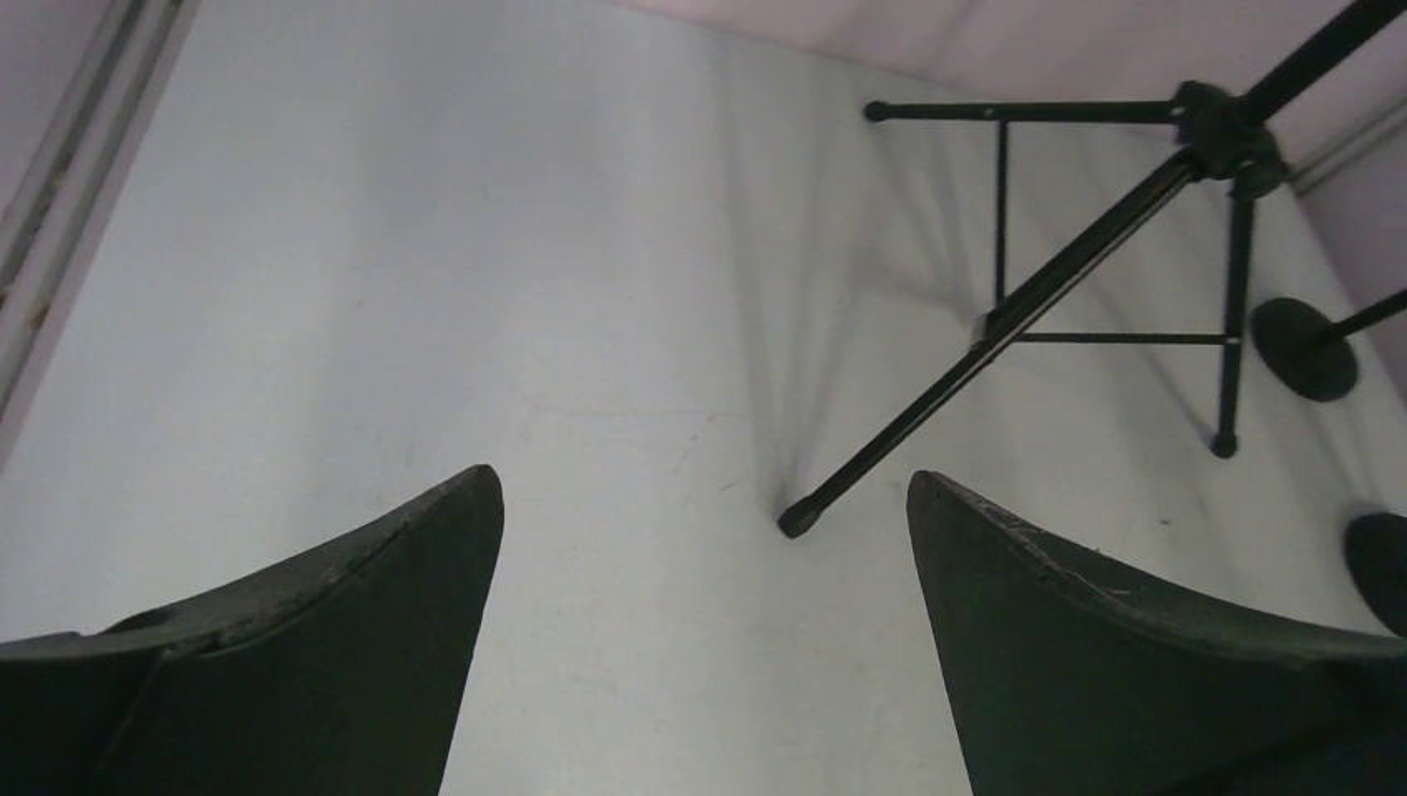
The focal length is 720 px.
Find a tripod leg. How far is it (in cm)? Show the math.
Pixel: (1097, 241)
Opposite edges: (782, 528), (1189, 157)
Span in the image = √((1189 − 782)² + (528 − 157)²) = 551 px
Real span ≈ 30.5 cm
Depth = focal length × real span / span in the image = 720 × 30.5 / 551 = 39.9 cm
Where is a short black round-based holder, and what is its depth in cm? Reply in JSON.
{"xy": [1374, 539], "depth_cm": 59.8}
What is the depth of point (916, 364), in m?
0.55
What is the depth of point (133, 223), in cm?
41.6
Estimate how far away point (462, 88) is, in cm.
52.9
